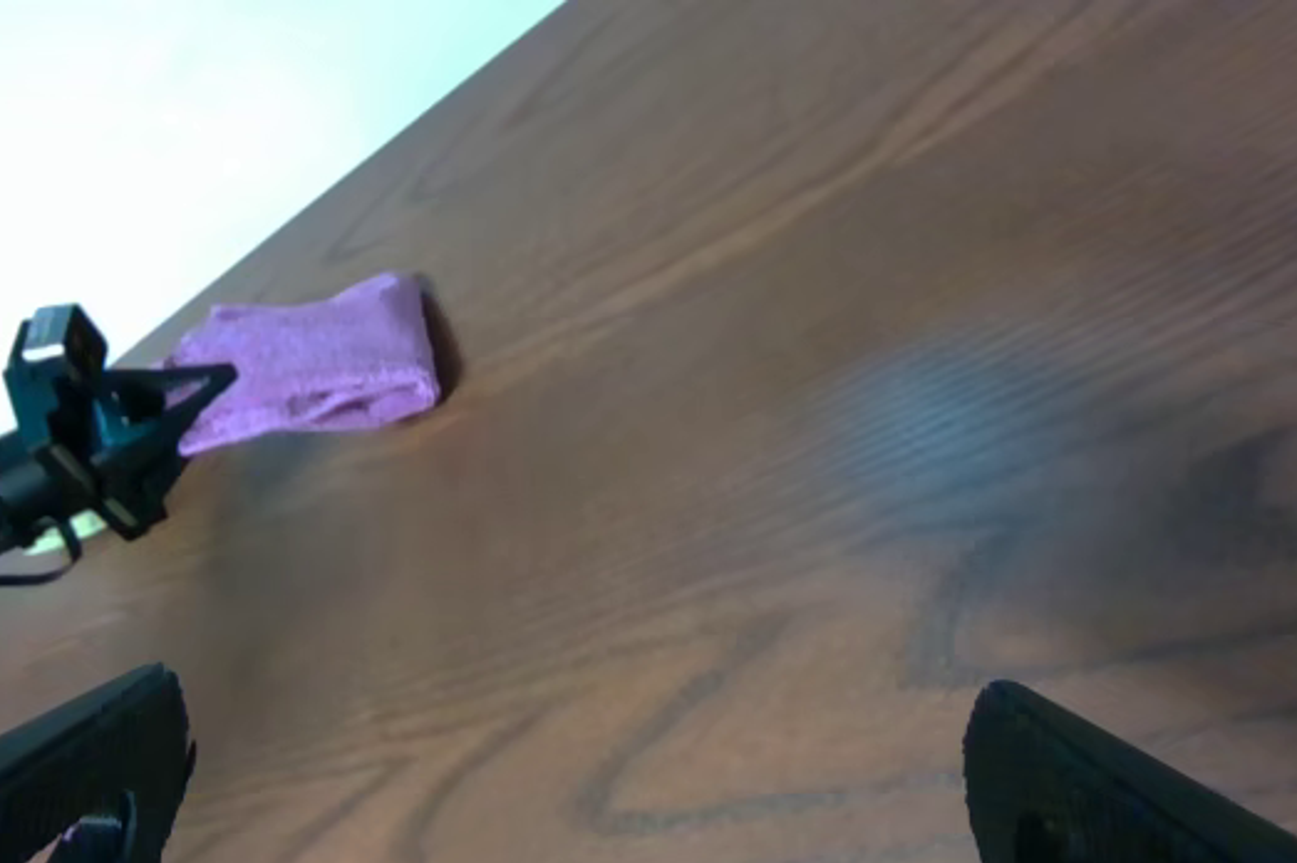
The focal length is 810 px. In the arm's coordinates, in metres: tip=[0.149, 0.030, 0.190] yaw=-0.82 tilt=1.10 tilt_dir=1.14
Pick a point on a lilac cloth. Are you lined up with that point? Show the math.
Lilac cloth: at (333, 358)
Going straight down, the gripper lands at: (982, 854)
Error right in the image ≈ -0.280 m
Error up in the image ≈ 0.267 m
Image right, in the arm's axes = (cos(yaw), sin(yaw)) = (cos(-0.82), sin(-0.82)) = (0.682, -0.731)
Image up, in the arm's axes = (-sin(yaw), cos(yaw)) = (0.731, 0.682)
Move = error right × image right + error up × image up = -0.280 × (0.682, -0.731) + 0.267 × (0.731, 0.682) = (0.004, 0.387) m
Goal = tip + move = (0.149, 0.030) + (0.004, 0.387) = (0.153, 0.417) m
Distance to move = √(0.004² + 0.387²) = 0.387 m
Lined up (within 0.02 m)? 0.387 ≥ 0.02, so no
